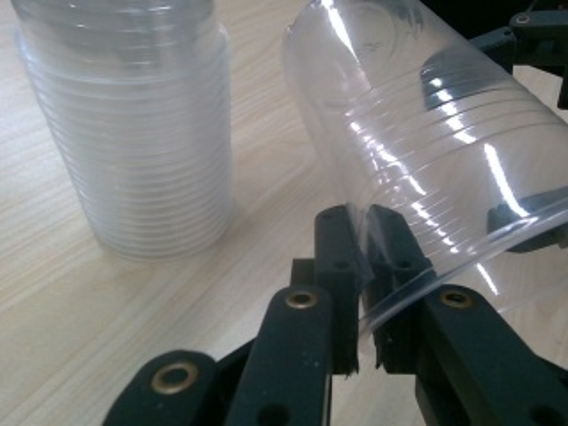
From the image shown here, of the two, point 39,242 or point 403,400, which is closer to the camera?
point 403,400

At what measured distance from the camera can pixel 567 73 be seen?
155 millimetres

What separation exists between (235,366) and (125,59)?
101mm

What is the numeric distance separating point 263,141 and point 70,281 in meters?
0.141

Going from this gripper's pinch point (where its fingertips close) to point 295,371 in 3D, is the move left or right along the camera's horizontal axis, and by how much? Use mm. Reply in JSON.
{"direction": "left", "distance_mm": 19}

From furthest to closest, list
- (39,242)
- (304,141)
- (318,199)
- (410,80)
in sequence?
(304,141) > (318,199) > (39,242) > (410,80)

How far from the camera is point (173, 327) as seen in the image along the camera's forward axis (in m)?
0.167

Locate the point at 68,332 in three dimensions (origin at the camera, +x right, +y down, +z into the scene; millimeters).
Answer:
(-86, 48, 162)

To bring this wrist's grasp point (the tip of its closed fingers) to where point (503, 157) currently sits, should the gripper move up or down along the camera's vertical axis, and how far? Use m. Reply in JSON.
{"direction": "up", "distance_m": 0.020}

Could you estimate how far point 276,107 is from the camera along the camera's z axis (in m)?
0.295

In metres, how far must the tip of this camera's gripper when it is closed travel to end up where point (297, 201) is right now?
0.115

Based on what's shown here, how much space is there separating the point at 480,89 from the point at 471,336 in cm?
6.1

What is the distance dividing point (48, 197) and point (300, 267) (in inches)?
6.98

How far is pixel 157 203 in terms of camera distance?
0.164 m

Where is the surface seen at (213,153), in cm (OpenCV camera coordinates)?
(-2.9, -2.5, 16.7)

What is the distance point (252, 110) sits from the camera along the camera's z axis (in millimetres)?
288

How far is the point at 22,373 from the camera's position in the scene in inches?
5.93

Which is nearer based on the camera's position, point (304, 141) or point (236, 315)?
point (236, 315)

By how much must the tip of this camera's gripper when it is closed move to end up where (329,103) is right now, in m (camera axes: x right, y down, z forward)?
(-0.005, -0.043, 0.012)

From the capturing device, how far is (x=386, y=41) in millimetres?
114

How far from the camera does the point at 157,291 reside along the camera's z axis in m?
0.178

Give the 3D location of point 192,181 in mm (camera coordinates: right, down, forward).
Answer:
(-38, -13, 166)

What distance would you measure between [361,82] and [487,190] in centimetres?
5.1

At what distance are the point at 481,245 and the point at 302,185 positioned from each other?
0.166 metres

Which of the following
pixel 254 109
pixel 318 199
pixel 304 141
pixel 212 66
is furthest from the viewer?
pixel 254 109

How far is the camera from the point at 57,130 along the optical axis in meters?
0.147
